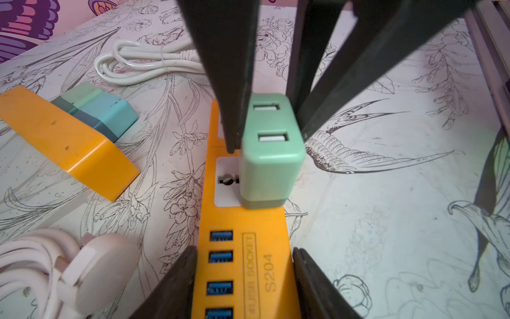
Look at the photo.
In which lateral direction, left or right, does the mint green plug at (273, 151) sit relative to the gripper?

Right

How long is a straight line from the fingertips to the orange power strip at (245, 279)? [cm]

Roughly 1.6 centimeters

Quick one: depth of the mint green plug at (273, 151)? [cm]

Roughly 7.1 centimeters

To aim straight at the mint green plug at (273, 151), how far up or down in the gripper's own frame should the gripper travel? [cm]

Up by 5.7 centimeters

